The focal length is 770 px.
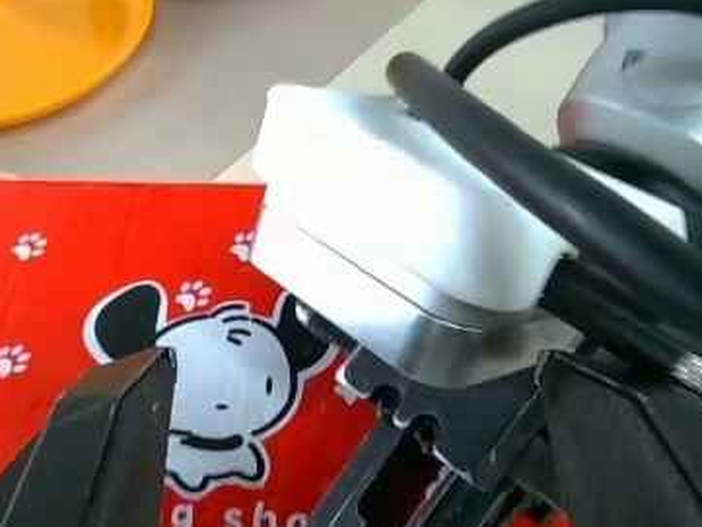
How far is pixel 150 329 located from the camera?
0.211 meters

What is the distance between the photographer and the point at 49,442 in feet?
0.232

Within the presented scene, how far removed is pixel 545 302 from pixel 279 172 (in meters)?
0.039

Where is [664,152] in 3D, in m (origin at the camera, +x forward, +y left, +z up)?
(0.144, -0.056, 0.020)

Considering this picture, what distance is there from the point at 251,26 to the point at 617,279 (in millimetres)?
429

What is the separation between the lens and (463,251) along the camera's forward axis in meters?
0.094

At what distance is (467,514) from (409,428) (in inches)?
0.67

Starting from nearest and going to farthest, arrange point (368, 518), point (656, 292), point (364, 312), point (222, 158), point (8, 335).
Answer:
1. point (656, 292)
2. point (364, 312)
3. point (368, 518)
4. point (8, 335)
5. point (222, 158)

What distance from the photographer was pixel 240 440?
18.3cm

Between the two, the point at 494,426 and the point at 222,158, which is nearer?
the point at 494,426

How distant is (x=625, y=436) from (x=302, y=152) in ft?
0.170

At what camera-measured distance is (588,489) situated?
86 millimetres

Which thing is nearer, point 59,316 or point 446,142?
point 446,142

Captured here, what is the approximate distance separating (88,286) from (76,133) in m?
0.231

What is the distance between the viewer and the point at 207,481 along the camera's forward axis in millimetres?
176

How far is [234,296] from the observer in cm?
21.7

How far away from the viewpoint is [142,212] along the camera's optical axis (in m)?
0.242

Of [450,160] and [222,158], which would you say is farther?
[222,158]

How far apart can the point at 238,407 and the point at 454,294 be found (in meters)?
0.109

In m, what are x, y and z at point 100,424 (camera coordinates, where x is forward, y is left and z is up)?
(0.073, 0.025, -0.016)

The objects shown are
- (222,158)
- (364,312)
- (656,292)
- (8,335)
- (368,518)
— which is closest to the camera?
(656,292)

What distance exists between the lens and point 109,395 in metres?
0.077

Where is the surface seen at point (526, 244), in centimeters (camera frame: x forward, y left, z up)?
(9.4, -2.1, 0.2)
